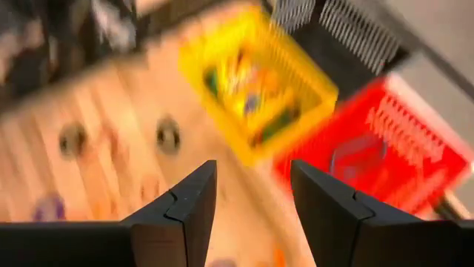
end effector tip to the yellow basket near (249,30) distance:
0.24 m
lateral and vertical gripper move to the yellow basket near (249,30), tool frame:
0.01 m right, 0.07 m up
